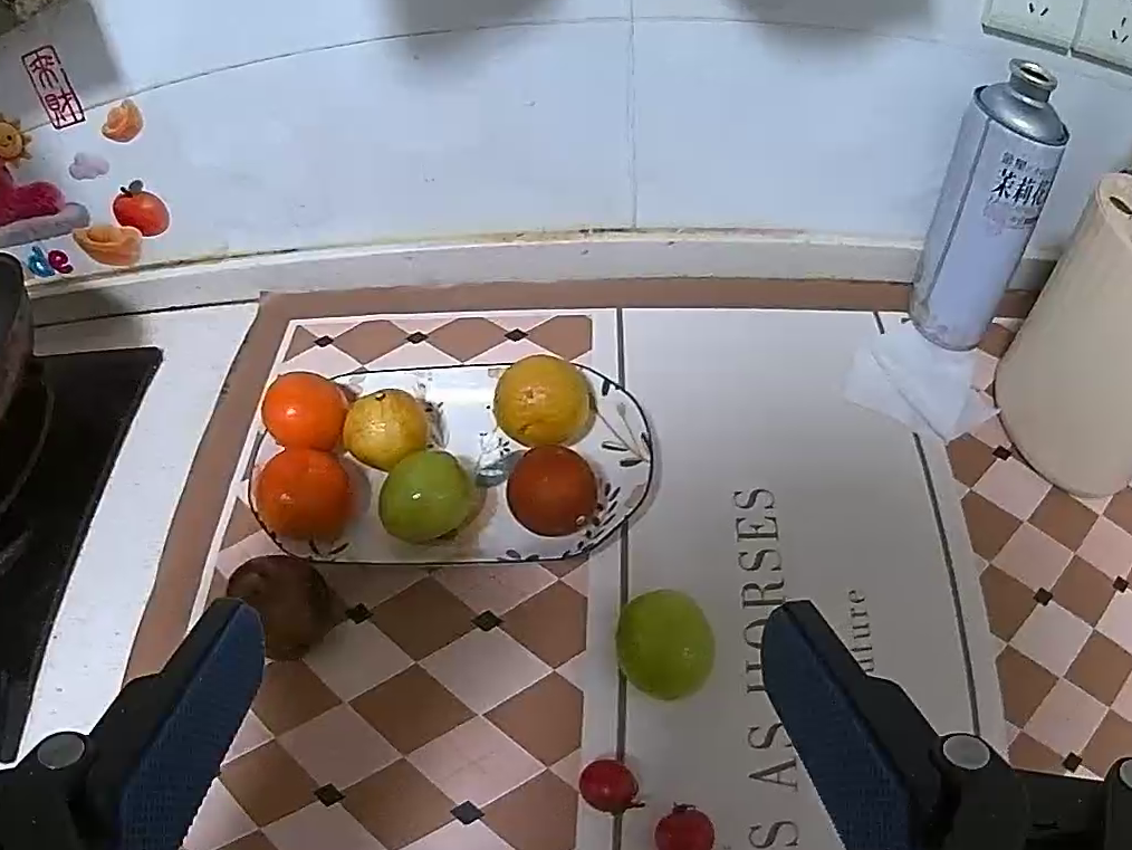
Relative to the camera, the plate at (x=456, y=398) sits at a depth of 49.7 centimeters.
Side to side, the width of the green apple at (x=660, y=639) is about 5.2 centimeters.
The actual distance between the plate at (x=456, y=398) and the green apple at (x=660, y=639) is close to 23.5 centimeters.
